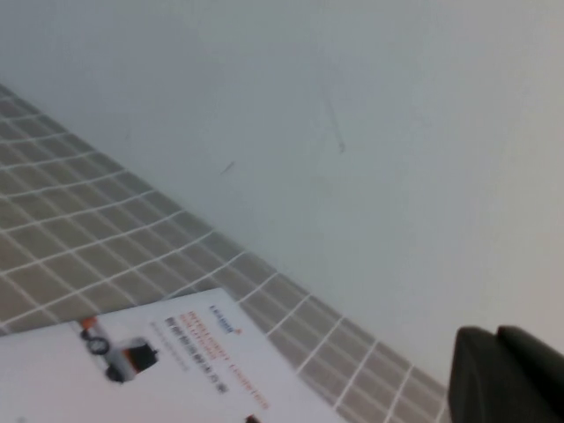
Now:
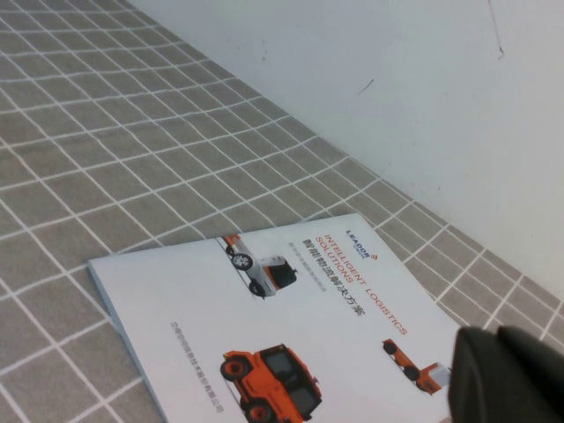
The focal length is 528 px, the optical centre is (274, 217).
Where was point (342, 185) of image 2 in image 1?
[208, 259]
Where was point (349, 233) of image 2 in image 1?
[213, 309]
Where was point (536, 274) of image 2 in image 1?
[386, 338]
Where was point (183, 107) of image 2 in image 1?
[39, 182]
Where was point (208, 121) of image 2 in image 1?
[66, 196]
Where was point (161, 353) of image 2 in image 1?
out of view
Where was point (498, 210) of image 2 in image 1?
[351, 280]
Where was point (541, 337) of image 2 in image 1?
[393, 400]
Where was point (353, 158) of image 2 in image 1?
[220, 231]
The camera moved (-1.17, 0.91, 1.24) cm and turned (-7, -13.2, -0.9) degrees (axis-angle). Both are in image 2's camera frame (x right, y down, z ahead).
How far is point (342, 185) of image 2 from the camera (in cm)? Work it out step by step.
Match in image 1: (208, 259)
Lens distortion: small
Without the rotation = (208, 259) rotated by (7, 13.2, 0.9) degrees = (330, 194)
Shift in x = 330 - 342 = -12 px
Pixels from centre = 330 - 274 = 56 px
Depth = (focal length * move right - pixels from centre * move ahead) / shift = (528 * (-1.17) - 56 * 1.24) / (-12) = (-617.76 - 69.44) / (-12) = -687.2 / (-12) = 57.3 cm
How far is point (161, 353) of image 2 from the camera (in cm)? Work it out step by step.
Match in image 1: out of view, so can't triangulate
Depth ≈ 33.6 cm
